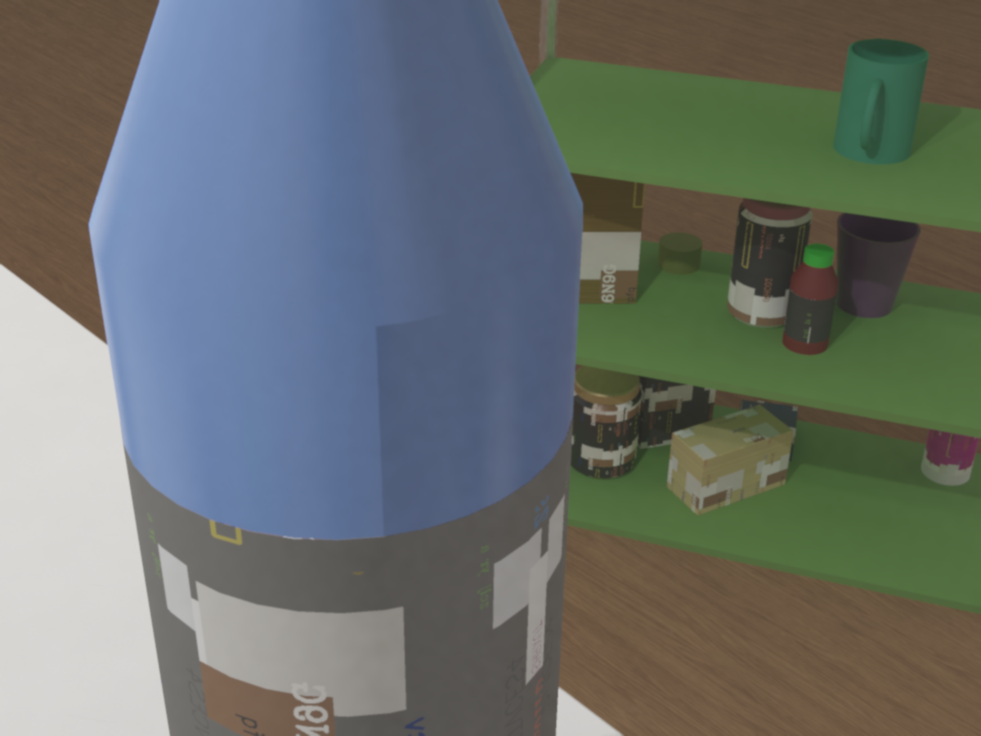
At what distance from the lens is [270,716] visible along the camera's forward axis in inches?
8.72

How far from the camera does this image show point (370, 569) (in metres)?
0.204

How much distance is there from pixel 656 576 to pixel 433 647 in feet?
4.287

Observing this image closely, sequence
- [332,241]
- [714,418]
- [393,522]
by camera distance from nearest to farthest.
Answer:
[332,241] → [393,522] → [714,418]

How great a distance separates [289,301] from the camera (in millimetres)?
180

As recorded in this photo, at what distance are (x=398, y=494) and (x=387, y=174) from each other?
47 millimetres

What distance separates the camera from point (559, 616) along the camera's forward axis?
247 mm

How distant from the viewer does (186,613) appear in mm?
220

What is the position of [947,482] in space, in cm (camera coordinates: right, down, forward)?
(54.4, 13.6, 162.3)

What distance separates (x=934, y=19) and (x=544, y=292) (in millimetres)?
3243

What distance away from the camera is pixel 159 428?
7.91 inches

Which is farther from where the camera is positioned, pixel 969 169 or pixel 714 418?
pixel 714 418

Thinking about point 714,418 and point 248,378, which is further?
point 714,418

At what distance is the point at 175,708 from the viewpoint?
0.791 feet

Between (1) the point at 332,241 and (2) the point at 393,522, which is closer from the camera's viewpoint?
(1) the point at 332,241

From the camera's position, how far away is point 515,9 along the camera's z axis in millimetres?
3192

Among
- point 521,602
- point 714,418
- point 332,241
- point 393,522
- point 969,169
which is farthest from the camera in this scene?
point 714,418

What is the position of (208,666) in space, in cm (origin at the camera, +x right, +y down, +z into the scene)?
(-4.6, 4.9, 22.3)

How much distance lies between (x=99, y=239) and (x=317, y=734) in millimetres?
87

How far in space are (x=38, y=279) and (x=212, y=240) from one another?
198.0cm

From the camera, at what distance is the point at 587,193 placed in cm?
147.0

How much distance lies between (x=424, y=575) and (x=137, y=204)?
0.226ft

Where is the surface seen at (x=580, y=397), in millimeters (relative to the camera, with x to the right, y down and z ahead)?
(104, 35, 1585)
